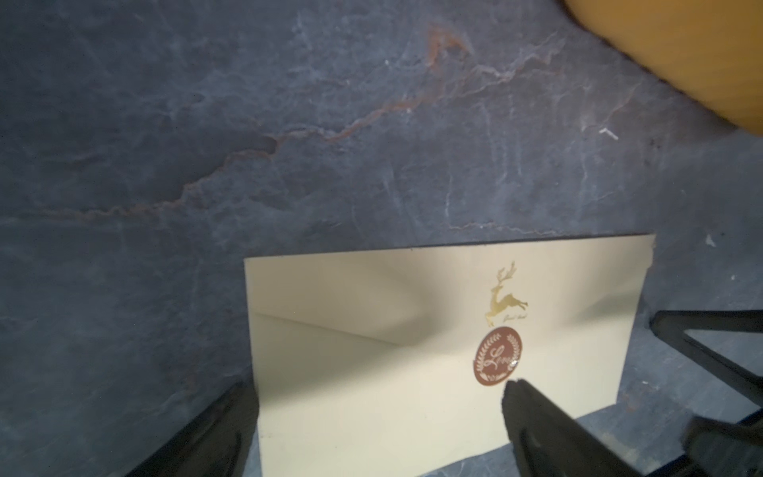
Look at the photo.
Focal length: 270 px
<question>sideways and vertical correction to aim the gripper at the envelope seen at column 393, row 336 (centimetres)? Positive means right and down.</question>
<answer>[0.6, -0.3]</answer>
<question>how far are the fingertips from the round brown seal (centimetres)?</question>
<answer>7.4</answer>
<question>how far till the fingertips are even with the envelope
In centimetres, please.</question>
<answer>2.1</answer>
